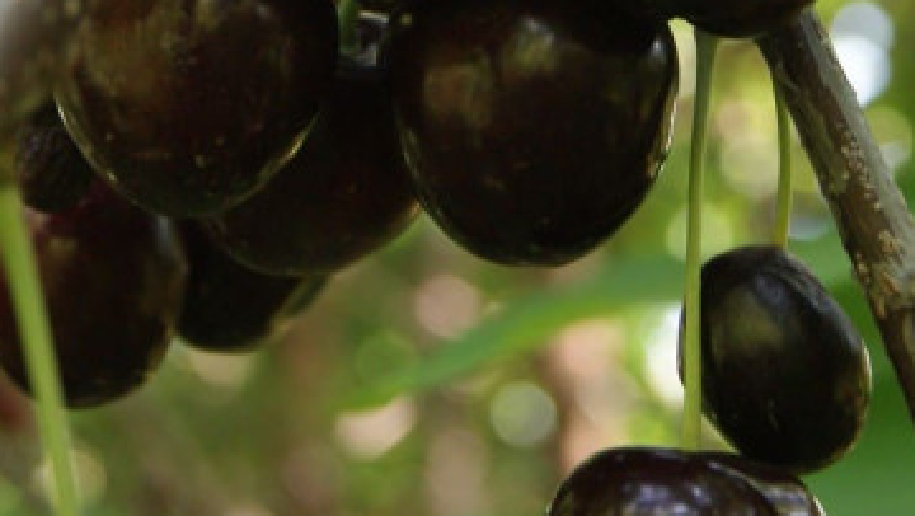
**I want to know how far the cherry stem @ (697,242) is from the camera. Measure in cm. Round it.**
25 centimetres

